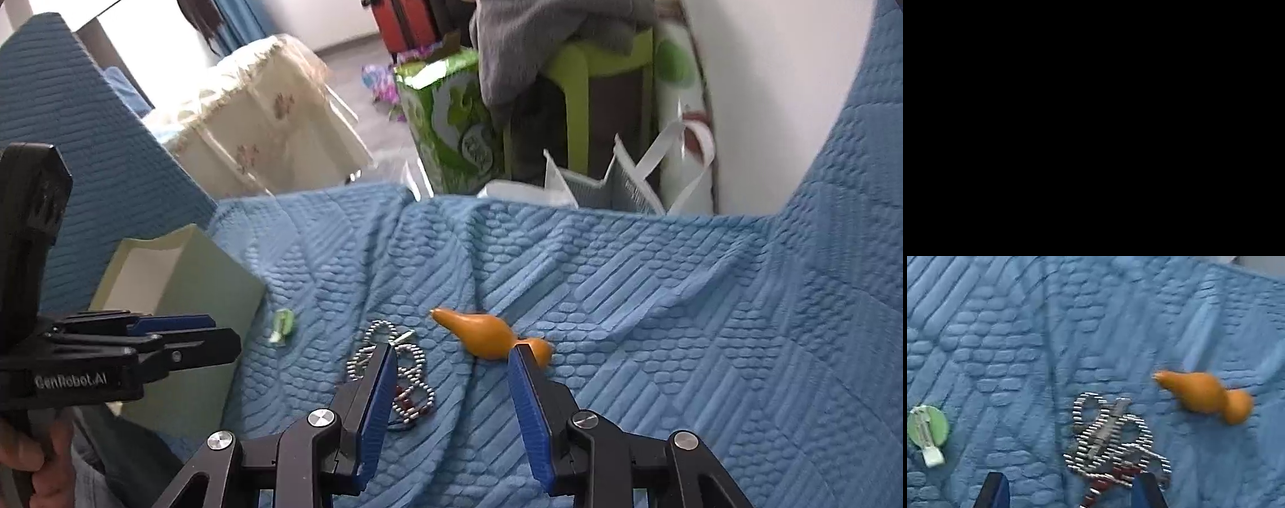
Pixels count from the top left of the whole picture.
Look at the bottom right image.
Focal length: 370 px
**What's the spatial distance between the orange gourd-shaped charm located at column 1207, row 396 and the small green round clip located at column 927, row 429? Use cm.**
18.1 cm

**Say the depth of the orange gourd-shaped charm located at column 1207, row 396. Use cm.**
24.3 cm

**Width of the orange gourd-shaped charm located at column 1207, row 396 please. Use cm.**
2.9 cm

